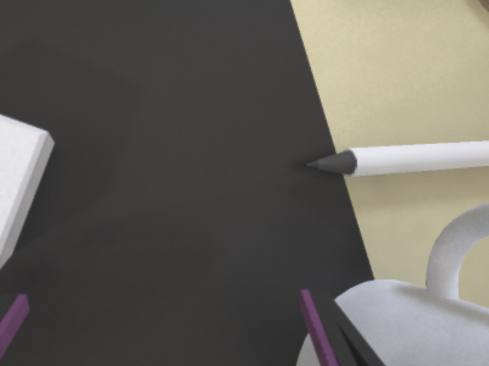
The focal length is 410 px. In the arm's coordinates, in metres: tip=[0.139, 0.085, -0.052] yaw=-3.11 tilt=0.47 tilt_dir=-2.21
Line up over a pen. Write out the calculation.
Pen: pixel (433, 156)
Spot straight below the gripper: (141, 268)
Error right in the image ≈ 0.114 m
Error up in the image ≈ 0.036 m
Image right, in the arm's axes = (cos(yaw), sin(yaw)) = (cos(-3.11), sin(-3.11)) = (-1.000, -0.032)
Image up, in the arm's axes = (-sin(yaw), cos(yaw)) = (0.032, -1.000)
Move = error right × image right + error up × image up = 0.114 × (-1.000, -0.032) + 0.036 × (0.032, -1.000) = (-0.113, -0.040) m
New position = tip + move = (0.139, 0.085) + (-0.113, -0.040) = (0.026, 0.045) m
Length of the move = √((-0.113)² + (-0.040)²) = 0.120 m
Lined up already (within 0.02 m)? 0.120 ≥ 0.02, so no
